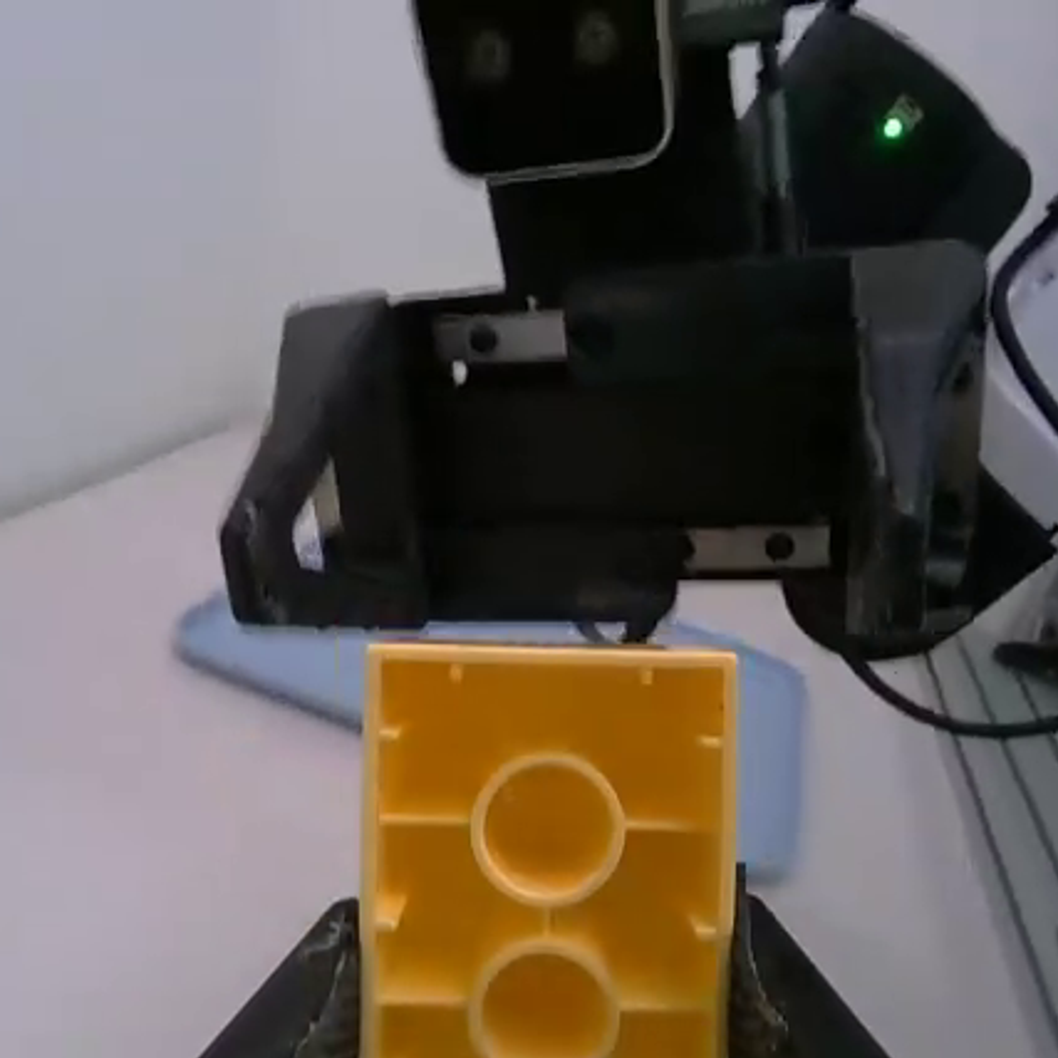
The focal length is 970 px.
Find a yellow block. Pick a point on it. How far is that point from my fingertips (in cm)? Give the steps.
Where the fingertips would meet: pixel (524, 955), depth ~ 9.5 cm
Yellow block: pixel (551, 786), depth ~ 8.4 cm
Forward = object depth - fingertip depth = 8.4 - 9.5 = -1.1 cm
Right of the fingertips ~ 0.2 cm
Down from the fingertips ~ -1.9 cm
Straight-line distance = sqrt(forward**2 + right**2 + down**2) = sqrt((-1.1)**2 + 0.2**2 + (-1.9)**2) = 2.2 cm
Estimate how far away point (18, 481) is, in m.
0.70
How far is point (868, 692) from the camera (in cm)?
76.2
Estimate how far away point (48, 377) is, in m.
0.69
